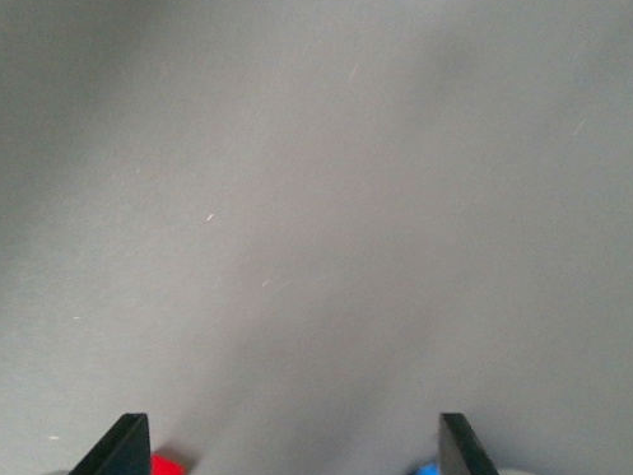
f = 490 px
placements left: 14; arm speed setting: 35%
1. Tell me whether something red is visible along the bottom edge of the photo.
Yes, it is.
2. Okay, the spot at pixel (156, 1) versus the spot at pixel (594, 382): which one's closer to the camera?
spot at pixel (156, 1)
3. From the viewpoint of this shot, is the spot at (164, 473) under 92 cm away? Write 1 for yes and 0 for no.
1
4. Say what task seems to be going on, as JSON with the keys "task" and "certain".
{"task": "possibly moving a gripper over a surface to pick up or place objects, but nothing is clearly being held", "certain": false}
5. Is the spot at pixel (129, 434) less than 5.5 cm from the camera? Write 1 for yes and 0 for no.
0
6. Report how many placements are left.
There are 14 placements left.
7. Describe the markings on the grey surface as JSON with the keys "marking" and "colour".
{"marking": "a few small scattered specks and short thin flecks", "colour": "pale"}
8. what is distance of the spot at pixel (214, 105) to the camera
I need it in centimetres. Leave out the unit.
36.7
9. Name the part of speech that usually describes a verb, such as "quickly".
A word like "quickly" that describes a verb is an adverb.
